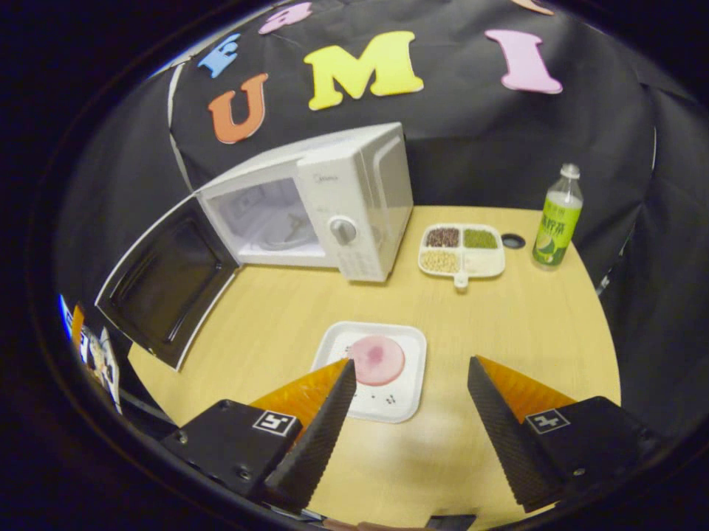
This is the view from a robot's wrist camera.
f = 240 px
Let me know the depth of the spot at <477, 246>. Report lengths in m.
About 0.406 m.

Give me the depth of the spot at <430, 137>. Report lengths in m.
About 0.499 m.

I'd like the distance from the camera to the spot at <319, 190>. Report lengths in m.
About 0.294 m.

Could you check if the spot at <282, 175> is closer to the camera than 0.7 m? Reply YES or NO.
YES.

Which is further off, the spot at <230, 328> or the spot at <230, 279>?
The spot at <230, 279>.

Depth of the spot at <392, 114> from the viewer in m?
About 0.494 m.

